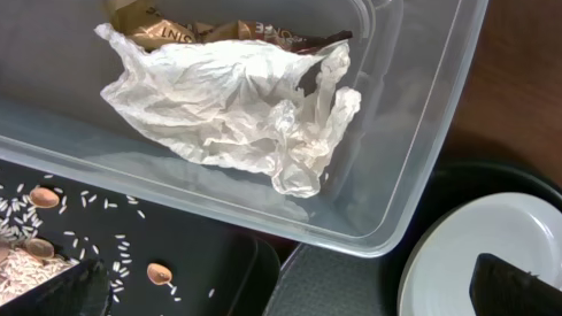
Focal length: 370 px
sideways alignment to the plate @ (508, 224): 7.6 inches to the right
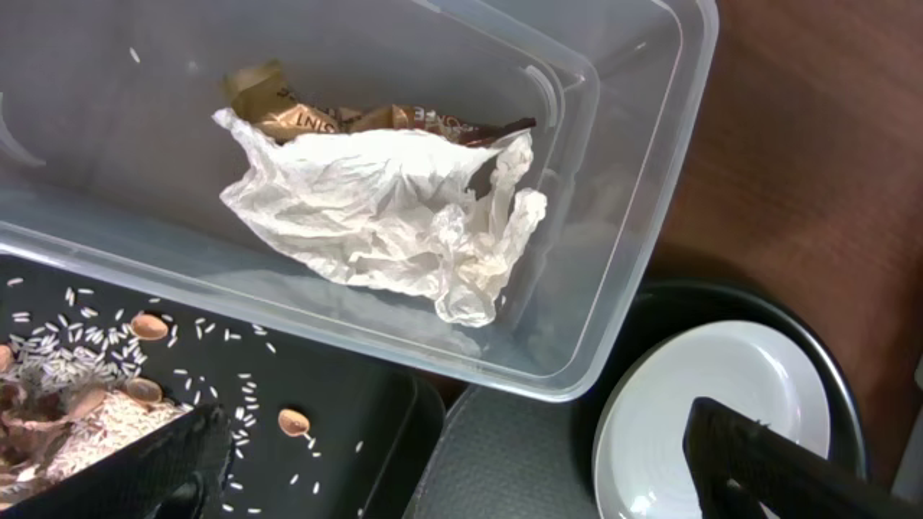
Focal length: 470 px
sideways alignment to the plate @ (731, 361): 7.6 inches to the right
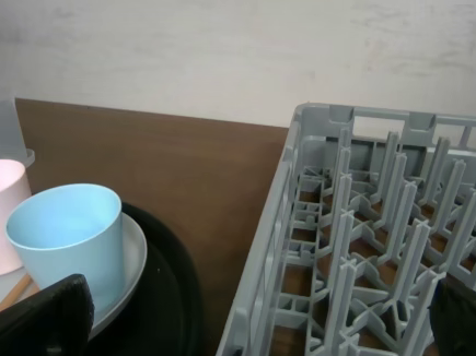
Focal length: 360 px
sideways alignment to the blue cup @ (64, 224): 6.3 inches to the left
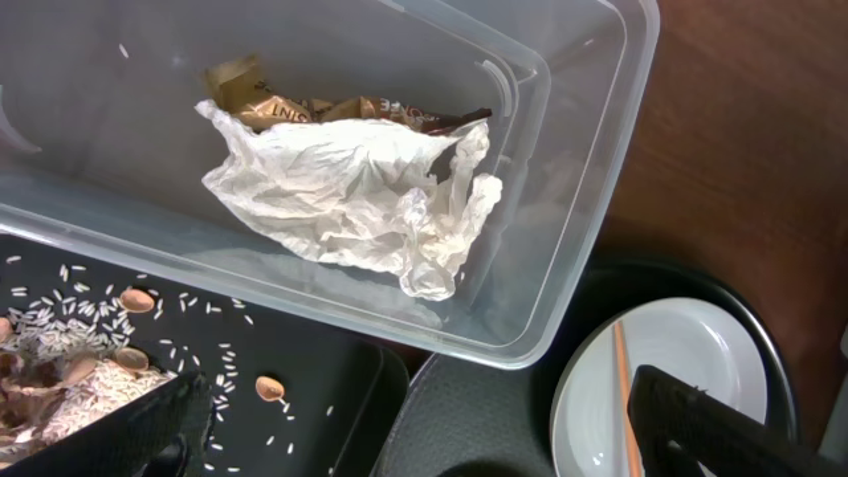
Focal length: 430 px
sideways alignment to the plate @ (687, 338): 8.1 inches to the right
